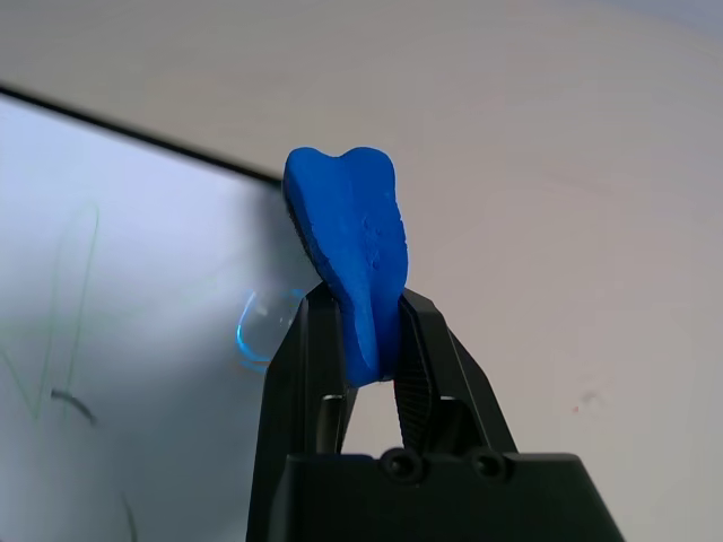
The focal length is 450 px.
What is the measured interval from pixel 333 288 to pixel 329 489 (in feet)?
0.19

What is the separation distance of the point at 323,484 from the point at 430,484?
0.049ft

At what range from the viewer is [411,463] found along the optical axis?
6.4 centimetres

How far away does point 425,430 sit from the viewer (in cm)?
9.2

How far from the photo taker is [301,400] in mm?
82

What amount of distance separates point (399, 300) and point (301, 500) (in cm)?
6.7

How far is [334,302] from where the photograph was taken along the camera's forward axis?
4.41 inches

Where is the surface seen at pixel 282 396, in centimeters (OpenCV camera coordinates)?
(-1.4, 2.4, 8.5)

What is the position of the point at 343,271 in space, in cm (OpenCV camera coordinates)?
(-0.3, 0.0, 11.5)

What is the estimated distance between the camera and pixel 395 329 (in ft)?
0.38

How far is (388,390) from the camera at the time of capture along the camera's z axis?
0.20 m

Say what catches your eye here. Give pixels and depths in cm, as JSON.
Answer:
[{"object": "eraser", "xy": [347, 254], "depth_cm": 11.7}]

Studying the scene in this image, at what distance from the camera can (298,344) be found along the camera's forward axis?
0.10m

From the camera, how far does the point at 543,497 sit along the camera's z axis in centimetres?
6.2
